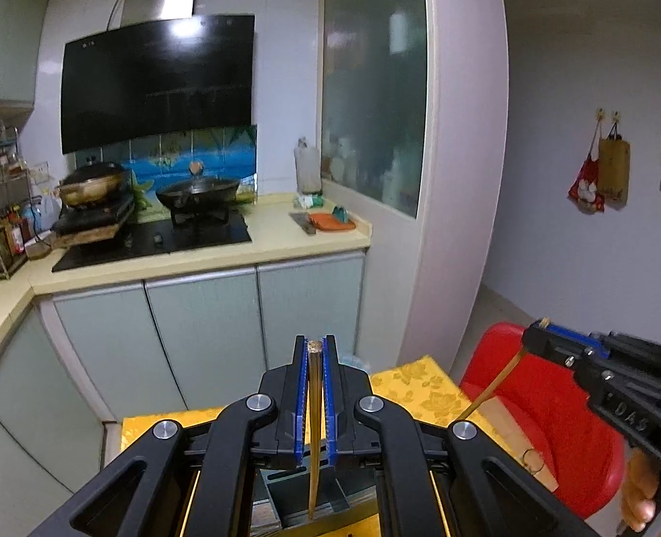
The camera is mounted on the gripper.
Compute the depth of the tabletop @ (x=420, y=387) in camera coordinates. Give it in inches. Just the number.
21.8
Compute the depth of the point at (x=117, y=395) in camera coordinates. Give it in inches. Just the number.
34.6
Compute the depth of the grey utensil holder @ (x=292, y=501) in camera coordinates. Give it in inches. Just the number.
10.6
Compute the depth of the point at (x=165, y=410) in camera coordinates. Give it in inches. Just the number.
39.1
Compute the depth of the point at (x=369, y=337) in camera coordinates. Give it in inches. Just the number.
43.7
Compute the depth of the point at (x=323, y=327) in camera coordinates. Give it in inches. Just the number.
44.0
